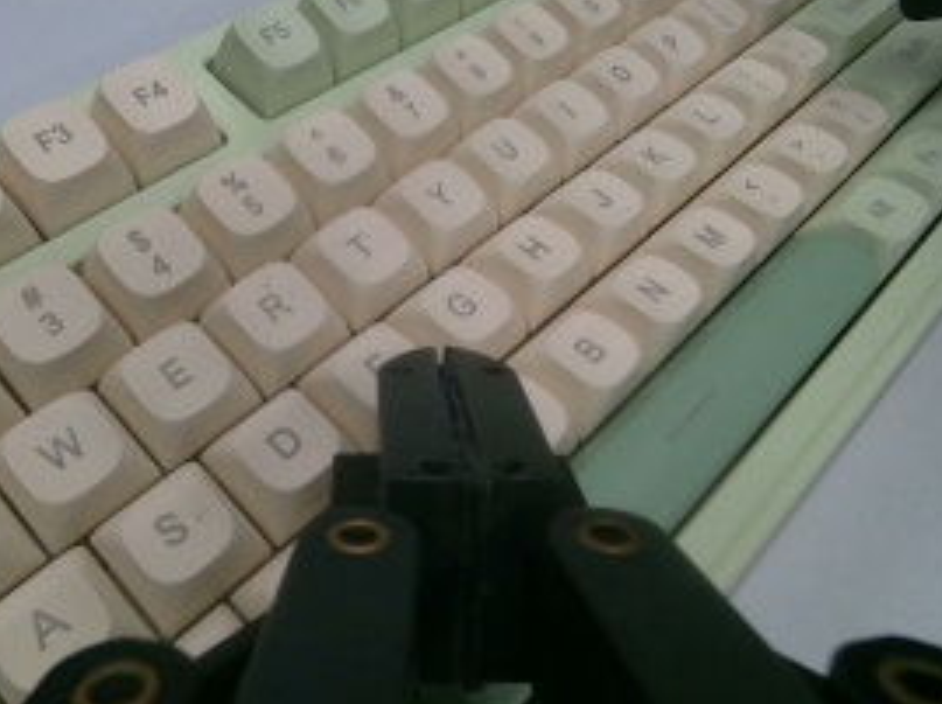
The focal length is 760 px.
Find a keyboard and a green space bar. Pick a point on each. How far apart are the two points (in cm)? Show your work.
Keyboard: pixel (625, 169), depth ≈ 14.7 cm
Green space bar: pixel (656, 457), depth ≈ 11.4 cm
Gap across the image ≈ 5.2 cm
Depth gap = 14.7 − 11.4 = 3.3 cm
Straight-line distance = √(gap across the image² + depth gap²) = √(5.2² + 3.3²) = 6.2 cm
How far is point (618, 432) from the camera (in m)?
0.116
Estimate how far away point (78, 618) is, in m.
0.093
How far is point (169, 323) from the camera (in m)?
0.119
